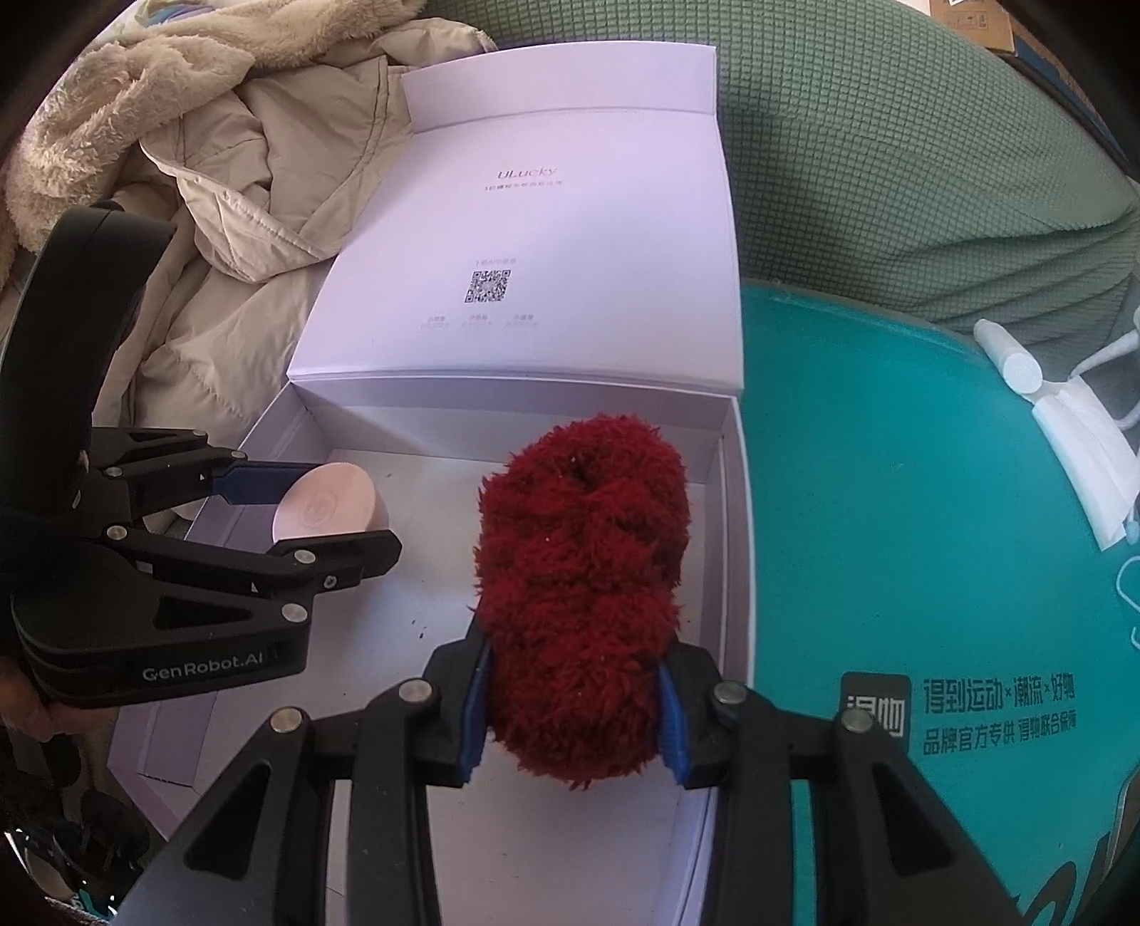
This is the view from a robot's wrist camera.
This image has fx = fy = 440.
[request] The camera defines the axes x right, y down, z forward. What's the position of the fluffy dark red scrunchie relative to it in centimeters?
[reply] (0.4, 2.3, 10.0)
